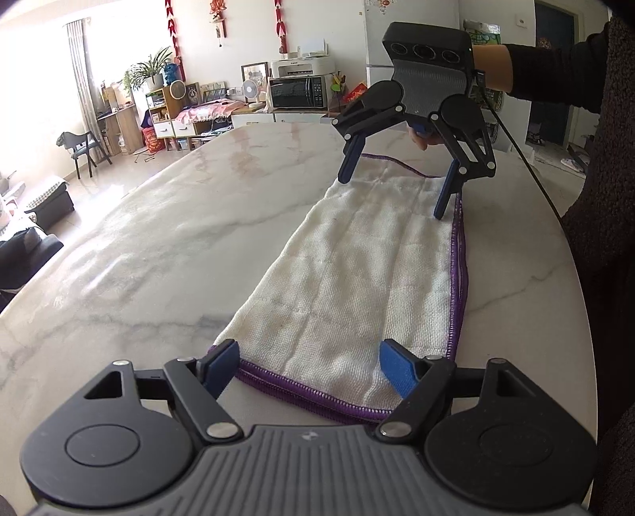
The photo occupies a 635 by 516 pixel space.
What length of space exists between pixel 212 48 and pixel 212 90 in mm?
472

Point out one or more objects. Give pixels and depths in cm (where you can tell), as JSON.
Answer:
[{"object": "curtained window", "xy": [79, 64]}, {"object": "marble table", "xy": [167, 222], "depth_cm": 27.4}, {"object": "microwave", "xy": [298, 93], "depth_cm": 186.3}, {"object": "tiled floor", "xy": [115, 179], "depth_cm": 267.3}]

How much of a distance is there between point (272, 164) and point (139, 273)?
21.3 centimetres

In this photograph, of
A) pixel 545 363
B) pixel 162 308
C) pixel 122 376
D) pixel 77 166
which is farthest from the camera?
pixel 77 166

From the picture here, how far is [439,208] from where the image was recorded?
8.68 inches

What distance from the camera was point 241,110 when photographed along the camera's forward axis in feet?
7.358

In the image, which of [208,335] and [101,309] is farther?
[101,309]

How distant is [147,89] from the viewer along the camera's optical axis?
2.528 metres

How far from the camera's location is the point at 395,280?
183mm

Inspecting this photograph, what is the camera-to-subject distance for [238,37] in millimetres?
1967

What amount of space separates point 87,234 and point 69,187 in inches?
158.87

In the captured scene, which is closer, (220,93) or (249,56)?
(249,56)

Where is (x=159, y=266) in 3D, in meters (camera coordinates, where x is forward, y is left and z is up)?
(0.223, 0.125, 0.006)

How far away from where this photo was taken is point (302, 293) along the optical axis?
180 millimetres

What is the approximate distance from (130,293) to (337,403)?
17.9 centimetres

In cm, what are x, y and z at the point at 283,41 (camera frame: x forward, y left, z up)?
(184.9, 21.2, 188.1)

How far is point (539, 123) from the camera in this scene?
2.193 m

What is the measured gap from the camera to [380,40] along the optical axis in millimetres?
1199
